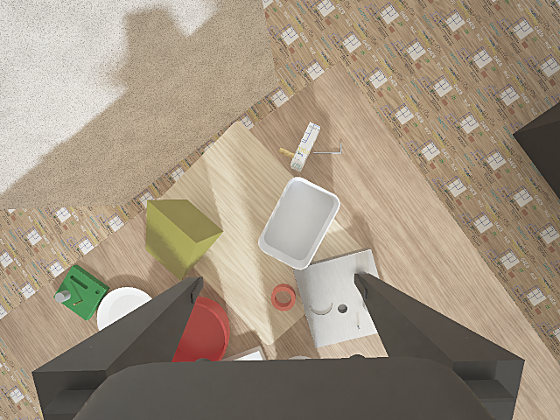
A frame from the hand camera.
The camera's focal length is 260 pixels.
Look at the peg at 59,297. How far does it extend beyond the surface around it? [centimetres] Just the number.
1.5
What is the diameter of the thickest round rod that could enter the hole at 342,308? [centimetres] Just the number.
1.8
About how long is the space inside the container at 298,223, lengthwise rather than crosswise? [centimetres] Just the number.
14.0
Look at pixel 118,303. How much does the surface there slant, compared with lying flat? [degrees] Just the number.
1
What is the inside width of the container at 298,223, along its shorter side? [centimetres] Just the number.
9.3
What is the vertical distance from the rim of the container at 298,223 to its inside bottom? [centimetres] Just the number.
6.1
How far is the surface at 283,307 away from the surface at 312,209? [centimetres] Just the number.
19.6
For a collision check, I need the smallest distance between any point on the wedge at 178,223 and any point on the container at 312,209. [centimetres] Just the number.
8.0
